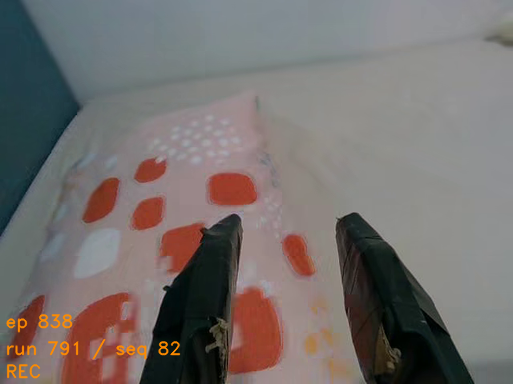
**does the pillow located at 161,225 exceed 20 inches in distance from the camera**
nope

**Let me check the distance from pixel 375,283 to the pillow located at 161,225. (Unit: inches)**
12.3 inches

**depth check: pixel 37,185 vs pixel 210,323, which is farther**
pixel 37,185

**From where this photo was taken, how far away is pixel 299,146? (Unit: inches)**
26.7 inches

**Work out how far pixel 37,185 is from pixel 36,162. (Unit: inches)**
3.0 inches

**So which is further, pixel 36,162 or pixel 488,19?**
pixel 488,19

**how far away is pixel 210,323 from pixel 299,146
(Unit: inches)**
24.9 inches

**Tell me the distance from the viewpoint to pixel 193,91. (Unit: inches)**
36.0 inches

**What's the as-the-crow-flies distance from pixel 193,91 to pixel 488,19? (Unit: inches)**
34.1 inches

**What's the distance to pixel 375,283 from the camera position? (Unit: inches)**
2.8 inches

